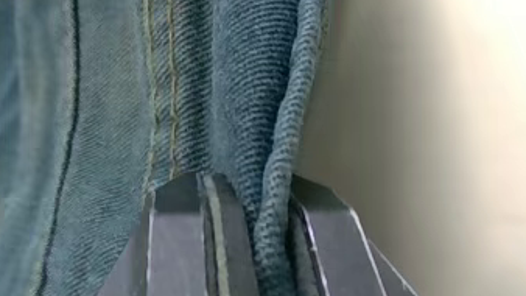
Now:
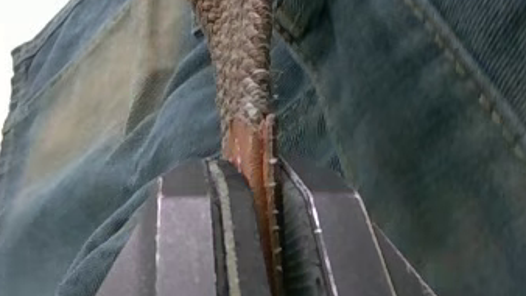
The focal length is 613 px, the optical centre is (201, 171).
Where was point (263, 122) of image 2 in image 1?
moved
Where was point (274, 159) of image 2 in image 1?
on the gripper
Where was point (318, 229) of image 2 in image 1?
on the gripper
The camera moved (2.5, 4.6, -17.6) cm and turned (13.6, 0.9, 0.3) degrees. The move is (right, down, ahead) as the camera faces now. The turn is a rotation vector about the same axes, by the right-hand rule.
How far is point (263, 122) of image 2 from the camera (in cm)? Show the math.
Match in image 1: it moved, so can't triangulate
Estimated depth ≈ 8.9 cm
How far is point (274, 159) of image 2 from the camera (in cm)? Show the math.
Match in image 1: it moves with the camera, so can't triangulate
Estimated depth ≈ 8.4 cm
